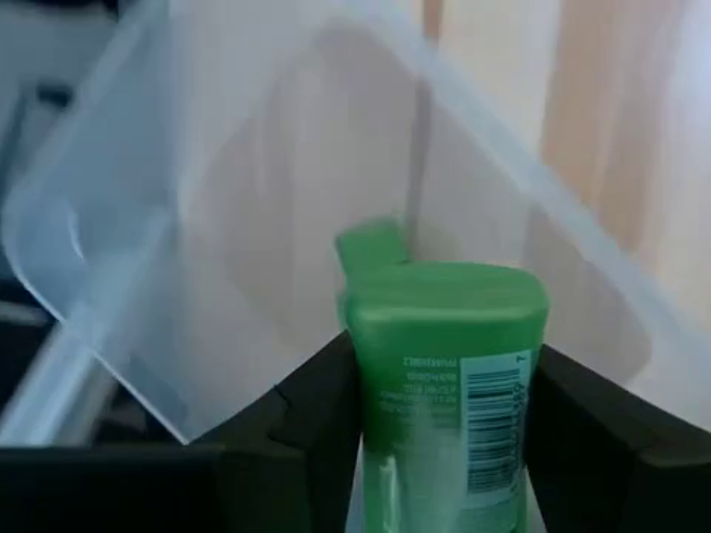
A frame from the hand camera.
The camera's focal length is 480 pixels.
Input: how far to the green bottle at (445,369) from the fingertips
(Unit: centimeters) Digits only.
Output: 3.0
